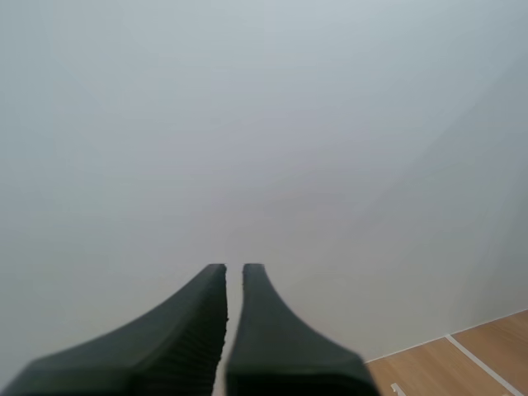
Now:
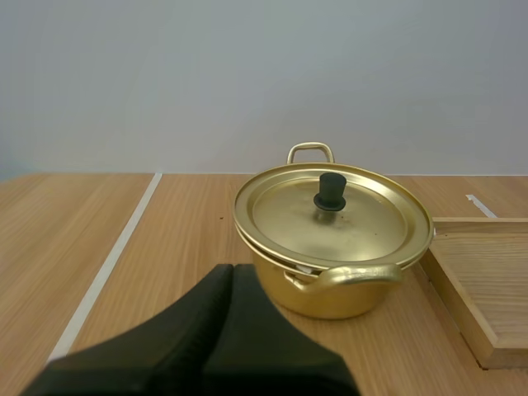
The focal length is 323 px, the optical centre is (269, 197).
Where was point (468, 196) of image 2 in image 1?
[392, 387]
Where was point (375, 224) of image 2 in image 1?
out of view
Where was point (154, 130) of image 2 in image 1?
out of view
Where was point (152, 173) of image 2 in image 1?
out of view
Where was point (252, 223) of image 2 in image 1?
out of view
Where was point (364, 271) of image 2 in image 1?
out of view
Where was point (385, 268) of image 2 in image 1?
out of view
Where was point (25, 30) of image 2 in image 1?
out of view
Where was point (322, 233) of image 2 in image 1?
out of view
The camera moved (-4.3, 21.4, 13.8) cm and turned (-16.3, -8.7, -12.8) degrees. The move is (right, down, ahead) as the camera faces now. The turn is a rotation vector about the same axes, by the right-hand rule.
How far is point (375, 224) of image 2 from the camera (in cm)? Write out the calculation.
Same point in image 1: out of view, so can't triangulate
Depth ≈ 26.5 cm
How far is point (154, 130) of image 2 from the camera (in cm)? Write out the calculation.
Same point in image 1: out of view, so can't triangulate
Depth ≈ 45.5 cm
